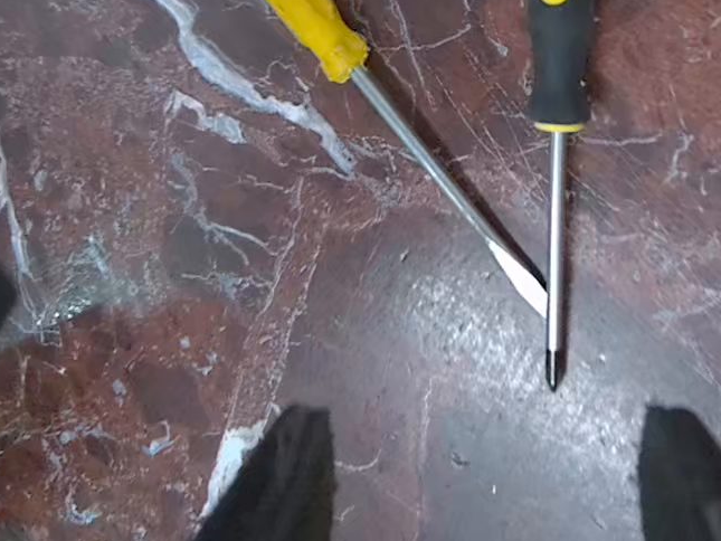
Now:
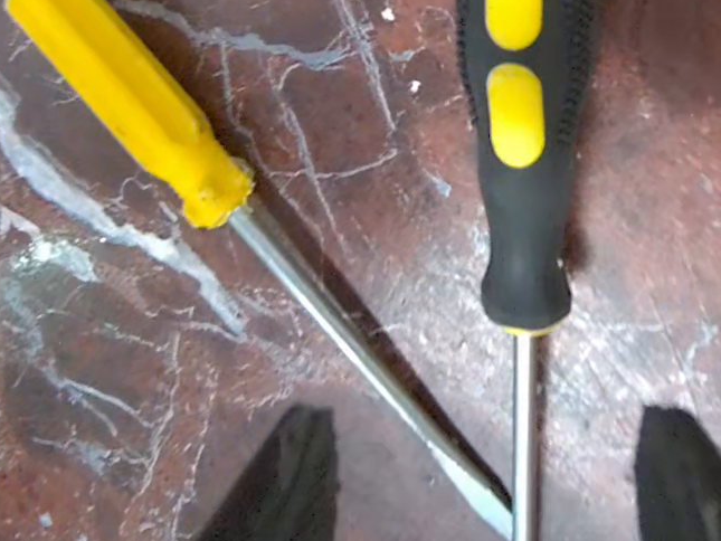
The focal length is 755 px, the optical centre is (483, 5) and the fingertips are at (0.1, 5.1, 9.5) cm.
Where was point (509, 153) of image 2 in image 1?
out of view
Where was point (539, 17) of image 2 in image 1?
out of view
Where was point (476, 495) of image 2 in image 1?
[521, 279]
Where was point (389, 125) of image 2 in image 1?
[466, 7]
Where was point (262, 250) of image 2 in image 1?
[372, 98]
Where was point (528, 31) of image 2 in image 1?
out of view
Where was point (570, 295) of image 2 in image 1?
[591, 115]
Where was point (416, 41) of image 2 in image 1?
out of view
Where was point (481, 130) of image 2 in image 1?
out of view
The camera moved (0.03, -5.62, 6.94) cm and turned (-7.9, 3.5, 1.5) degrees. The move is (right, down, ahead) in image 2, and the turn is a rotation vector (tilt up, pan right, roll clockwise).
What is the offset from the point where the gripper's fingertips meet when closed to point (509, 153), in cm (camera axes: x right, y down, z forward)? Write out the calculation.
Same point in image 1: out of view, so can't triangulate
Depth by eye ≈ 13.6 cm
Right of the camera ≈ 0.5 cm
Down from the camera ≈ 2.5 cm
From the fingertips = (right, down, depth) - fingertips = (0.5, 2.5, 13.6) - (0.1, 5.1, 9.5) = (0.4, -2.6, 4.1) cm
Between the fingers? no
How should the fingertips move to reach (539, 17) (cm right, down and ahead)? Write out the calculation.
Same point in image 1: out of view, so can't triangulate
Depth by eye ≈ 12.7 cm
Right of the camera = (x - centre x) × depth / focal length = (539 - 483) × 12.7 / 755 = 0.9 cm
Down from the camera = (y - centre y) × depth / focal length = (17 - 5) × 12.7 / 755 = 0.2 cm
From the fingertips = (right, down, depth) - fingertips = (0.9, 0.2, 12.7) - (0.1, 5.1, 9.5) = (0.8, -4.9, 3.2) cm
Between the fingers? no
